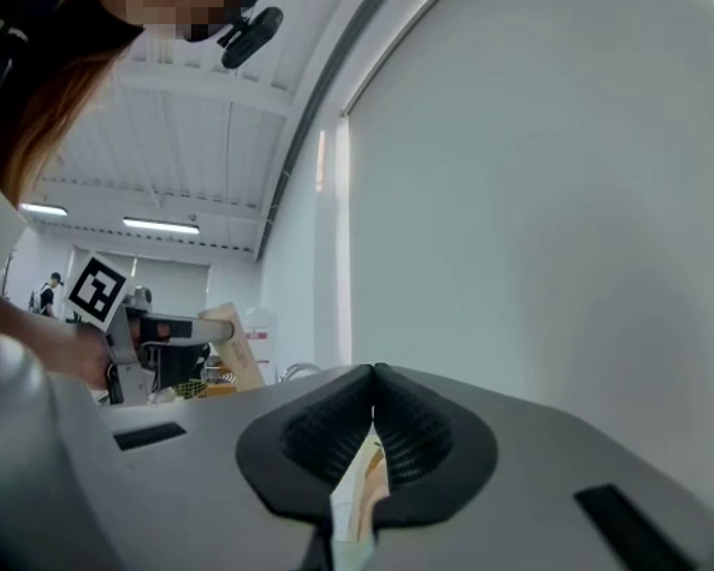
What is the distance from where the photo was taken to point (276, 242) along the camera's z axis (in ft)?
7.625

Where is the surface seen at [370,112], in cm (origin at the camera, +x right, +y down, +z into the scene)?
(6.6, -98.3, 98.4)

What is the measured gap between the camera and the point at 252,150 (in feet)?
6.285

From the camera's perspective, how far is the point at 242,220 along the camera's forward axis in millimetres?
2962

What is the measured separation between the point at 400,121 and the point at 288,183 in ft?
5.881

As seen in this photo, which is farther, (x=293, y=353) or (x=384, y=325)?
(x=293, y=353)

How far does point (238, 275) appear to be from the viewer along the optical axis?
436.8 cm

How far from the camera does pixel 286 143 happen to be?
167.5 centimetres

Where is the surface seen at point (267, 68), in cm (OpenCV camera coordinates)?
(-73.4, -163.3, 109.2)

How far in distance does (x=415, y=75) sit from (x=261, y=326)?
2.060 metres

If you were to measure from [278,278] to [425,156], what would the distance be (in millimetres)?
1657

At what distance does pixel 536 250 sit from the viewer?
1.116 feet

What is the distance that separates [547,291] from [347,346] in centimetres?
79.4

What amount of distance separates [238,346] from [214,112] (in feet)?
7.545

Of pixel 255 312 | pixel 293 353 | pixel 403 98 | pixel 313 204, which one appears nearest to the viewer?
pixel 403 98

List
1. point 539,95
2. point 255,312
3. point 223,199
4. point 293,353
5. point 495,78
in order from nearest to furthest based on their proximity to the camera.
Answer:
point 539,95 < point 495,78 < point 293,353 < point 255,312 < point 223,199

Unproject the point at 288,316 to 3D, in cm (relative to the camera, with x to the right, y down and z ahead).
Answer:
(-44.9, 20.8, 137.9)

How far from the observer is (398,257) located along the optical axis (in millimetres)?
715

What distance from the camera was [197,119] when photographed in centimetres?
140.9

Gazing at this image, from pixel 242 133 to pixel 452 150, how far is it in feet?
7.060

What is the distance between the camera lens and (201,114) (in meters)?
1.363

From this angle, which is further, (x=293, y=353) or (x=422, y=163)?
(x=293, y=353)

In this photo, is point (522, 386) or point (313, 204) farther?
point (313, 204)
